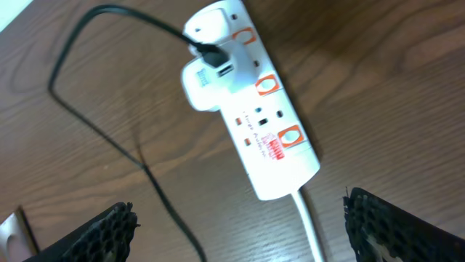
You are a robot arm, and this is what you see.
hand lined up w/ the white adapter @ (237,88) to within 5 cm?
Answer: yes
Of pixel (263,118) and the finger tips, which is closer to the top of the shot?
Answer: Pixel (263,118) is closer to the top edge than the finger tips.
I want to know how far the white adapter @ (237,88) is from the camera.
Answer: 20.6 cm, roughly.
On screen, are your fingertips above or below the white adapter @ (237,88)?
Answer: The fingertips appear below the white adapter @ (237,88) in the picture.
